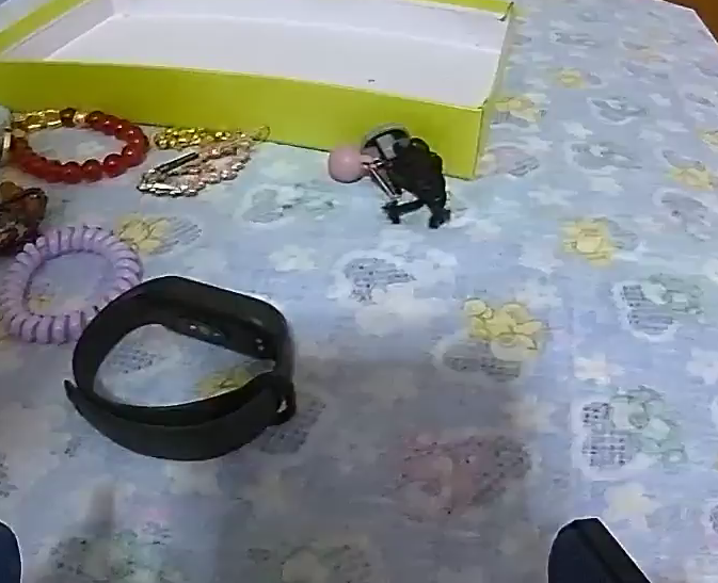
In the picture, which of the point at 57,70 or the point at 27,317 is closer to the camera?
the point at 27,317

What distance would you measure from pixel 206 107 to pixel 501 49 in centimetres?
17.7

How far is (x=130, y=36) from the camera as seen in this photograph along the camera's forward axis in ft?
1.248

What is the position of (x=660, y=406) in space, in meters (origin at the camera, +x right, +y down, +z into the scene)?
(0.094, 0.034, 0.187)

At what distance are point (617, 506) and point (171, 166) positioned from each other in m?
0.206

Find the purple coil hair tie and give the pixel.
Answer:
(69, 286)

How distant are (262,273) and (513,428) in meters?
0.098

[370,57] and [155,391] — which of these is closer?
[155,391]

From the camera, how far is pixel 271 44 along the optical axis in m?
0.365

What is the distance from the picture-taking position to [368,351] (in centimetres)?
19.9

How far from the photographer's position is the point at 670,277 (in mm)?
231

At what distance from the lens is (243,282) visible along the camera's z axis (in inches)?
8.60

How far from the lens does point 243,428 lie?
164 mm

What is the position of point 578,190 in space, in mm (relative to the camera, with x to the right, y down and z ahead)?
(94, -44, 268)

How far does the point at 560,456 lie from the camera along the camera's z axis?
17.3 centimetres

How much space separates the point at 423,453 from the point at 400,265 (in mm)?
76

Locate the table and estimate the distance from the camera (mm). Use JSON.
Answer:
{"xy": [655, 266], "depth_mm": 235}

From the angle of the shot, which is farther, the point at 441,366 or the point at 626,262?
the point at 626,262

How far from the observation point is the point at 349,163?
0.258m
